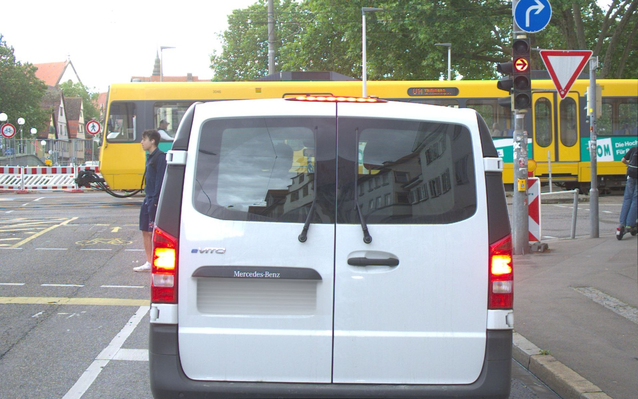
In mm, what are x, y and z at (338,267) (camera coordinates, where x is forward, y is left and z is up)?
(5449, -103, -340)

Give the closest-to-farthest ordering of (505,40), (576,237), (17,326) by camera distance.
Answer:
(17,326)
(576,237)
(505,40)

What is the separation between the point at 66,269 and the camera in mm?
15207

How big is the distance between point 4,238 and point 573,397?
46.6 feet

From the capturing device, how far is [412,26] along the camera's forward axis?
42.2 metres

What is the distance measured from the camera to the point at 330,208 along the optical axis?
17.8 feet

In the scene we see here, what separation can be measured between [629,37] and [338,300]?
43.9 m

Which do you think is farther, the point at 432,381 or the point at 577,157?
the point at 577,157

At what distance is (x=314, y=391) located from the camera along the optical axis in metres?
5.48

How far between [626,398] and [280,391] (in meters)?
2.78

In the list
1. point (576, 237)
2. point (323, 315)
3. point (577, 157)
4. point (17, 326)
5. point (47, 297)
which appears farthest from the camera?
point (577, 157)

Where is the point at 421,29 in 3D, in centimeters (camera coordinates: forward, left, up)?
(4143, -380, 601)

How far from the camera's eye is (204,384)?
17.9ft

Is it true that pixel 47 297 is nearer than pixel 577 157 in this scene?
Yes

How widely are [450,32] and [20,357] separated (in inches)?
1351

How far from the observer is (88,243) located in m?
19.1

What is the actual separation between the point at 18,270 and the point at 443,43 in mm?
28696

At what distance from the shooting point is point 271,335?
5.45 m

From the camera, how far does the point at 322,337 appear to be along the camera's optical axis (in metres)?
5.48

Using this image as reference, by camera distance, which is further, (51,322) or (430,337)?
(51,322)

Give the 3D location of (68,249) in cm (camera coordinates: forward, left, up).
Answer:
(1799, 393, -85)

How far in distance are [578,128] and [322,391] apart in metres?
28.8

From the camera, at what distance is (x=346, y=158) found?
5477mm
